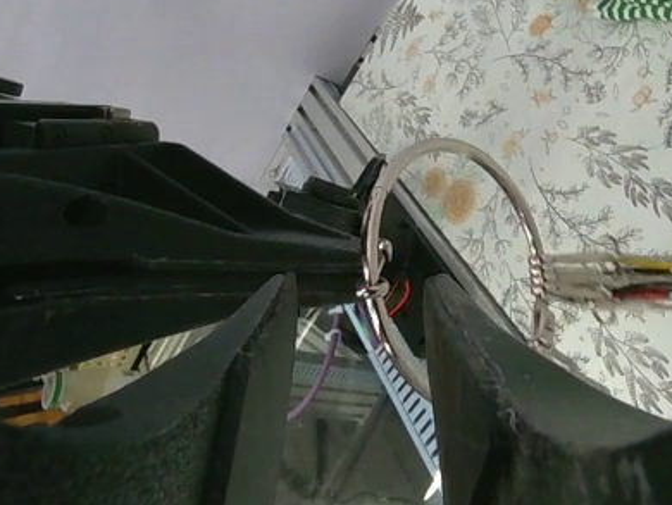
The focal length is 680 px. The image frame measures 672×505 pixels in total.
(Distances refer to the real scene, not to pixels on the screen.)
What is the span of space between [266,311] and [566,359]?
387mm

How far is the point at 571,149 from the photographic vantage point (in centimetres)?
49.1

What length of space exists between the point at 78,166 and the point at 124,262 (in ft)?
0.113

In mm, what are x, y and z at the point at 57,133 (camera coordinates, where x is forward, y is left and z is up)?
(176, 72, 31)

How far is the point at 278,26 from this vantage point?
762mm

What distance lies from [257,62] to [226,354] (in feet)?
2.389

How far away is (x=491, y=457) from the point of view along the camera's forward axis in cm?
6.6

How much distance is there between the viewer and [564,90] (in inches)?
19.91

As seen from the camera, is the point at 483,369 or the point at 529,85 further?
the point at 529,85

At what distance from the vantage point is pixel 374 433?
60.6 centimetres

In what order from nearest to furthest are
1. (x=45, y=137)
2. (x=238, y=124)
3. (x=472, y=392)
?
(x=472, y=392), (x=45, y=137), (x=238, y=124)

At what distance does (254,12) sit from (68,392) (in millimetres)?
508

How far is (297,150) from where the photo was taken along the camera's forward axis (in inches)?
32.09

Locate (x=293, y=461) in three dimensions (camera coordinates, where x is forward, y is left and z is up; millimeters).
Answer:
(698, 42, -209)

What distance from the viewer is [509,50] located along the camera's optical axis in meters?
0.564

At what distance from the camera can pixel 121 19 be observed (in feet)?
2.295

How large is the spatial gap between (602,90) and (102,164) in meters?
0.401

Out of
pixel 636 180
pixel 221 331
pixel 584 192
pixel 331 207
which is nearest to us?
pixel 221 331

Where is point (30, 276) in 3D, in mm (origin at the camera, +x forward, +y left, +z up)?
(154, 68, -5)

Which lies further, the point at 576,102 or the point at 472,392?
the point at 576,102

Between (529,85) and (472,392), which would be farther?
(529,85)

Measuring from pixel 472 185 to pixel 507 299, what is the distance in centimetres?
10.8

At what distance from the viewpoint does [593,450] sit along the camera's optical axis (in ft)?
0.141
